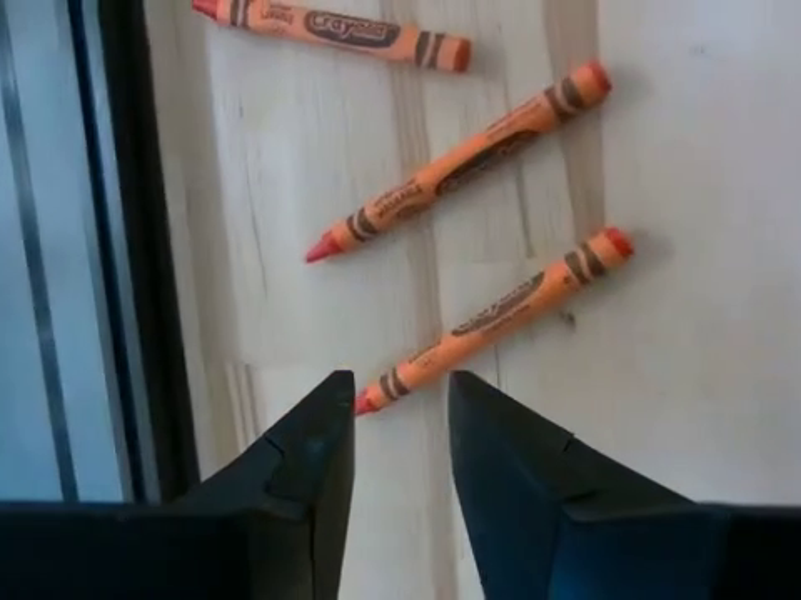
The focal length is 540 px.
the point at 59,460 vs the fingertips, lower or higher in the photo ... Lower
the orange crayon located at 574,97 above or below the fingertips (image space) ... Above
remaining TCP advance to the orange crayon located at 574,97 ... 1.4 inches
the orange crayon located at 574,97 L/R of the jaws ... Right
